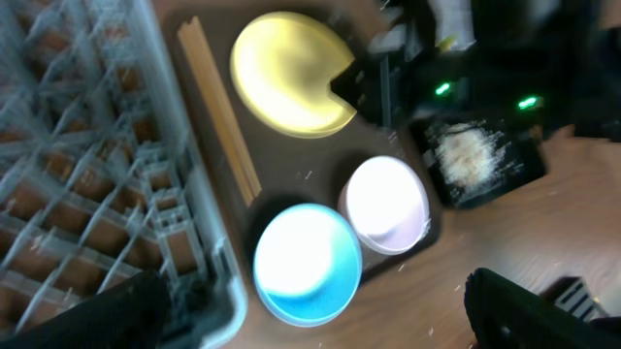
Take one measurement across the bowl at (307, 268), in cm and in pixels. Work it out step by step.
Physical size ~ 12.3 cm
Opposite edges: (307, 204), (307, 326)
Size in pixels = 326 - 204 = 122 px
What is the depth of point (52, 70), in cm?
31.1
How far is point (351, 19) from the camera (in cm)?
52.7
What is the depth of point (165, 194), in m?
0.323
